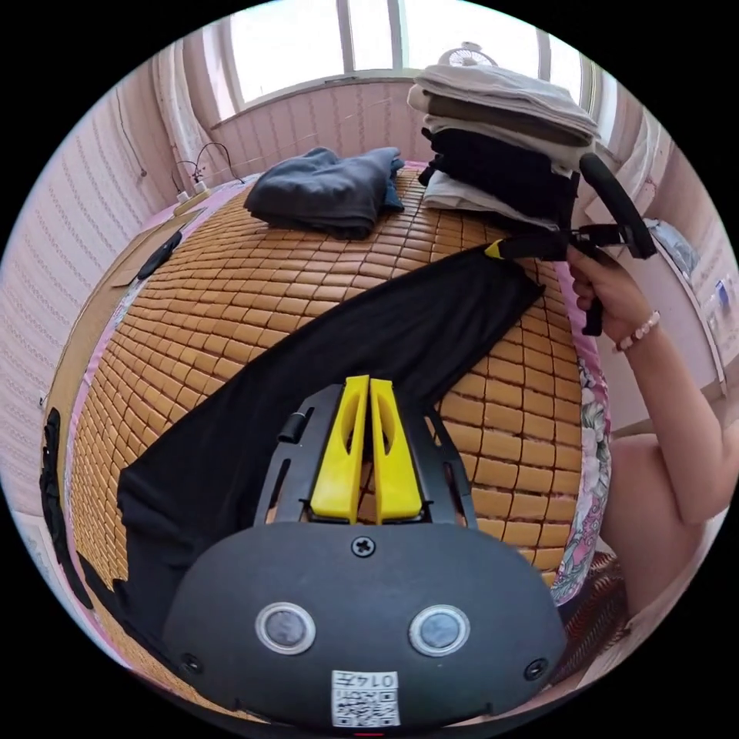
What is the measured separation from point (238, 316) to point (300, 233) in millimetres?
214

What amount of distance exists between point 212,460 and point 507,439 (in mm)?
315

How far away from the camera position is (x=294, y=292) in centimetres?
29.3

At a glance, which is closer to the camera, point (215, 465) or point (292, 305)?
point (215, 465)

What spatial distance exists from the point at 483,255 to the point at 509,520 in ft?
1.180

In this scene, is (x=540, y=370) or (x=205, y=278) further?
(x=205, y=278)

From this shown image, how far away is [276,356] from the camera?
23.1cm

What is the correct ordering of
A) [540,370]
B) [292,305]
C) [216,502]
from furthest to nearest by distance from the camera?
[292,305], [540,370], [216,502]

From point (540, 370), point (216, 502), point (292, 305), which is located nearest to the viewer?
point (216, 502)

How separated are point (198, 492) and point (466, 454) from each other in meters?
0.291

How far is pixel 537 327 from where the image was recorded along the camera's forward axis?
0.791ft

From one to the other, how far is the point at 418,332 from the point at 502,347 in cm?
10.5

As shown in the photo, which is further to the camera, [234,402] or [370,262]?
[370,262]

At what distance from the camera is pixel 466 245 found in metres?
0.313

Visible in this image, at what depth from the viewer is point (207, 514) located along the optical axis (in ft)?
0.544

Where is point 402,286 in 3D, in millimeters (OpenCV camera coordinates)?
(37, -114, 261)

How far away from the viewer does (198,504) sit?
0.556 feet

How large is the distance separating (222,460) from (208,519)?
2.84 inches

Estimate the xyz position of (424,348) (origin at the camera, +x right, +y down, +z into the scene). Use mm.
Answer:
(55, -30, 230)

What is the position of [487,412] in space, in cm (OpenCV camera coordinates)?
(11.7, 3.7, 20.3)

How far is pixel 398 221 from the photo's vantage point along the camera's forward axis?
35.2 centimetres

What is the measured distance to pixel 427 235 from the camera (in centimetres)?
32.7

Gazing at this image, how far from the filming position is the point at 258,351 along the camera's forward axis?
0.256m
